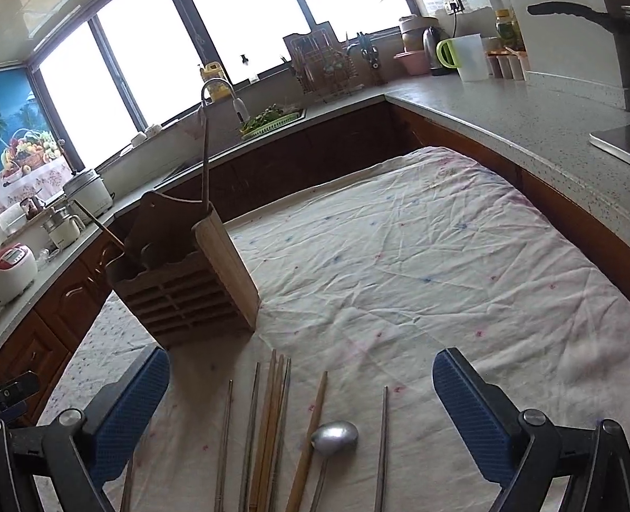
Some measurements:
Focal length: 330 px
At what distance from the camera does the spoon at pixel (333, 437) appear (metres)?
roughly 0.218 m
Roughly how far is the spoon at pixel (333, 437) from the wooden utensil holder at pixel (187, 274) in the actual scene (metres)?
roughly 0.222 m
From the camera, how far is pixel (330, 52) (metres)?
roughly 1.419 m
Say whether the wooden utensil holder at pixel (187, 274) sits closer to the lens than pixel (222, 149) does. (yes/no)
yes
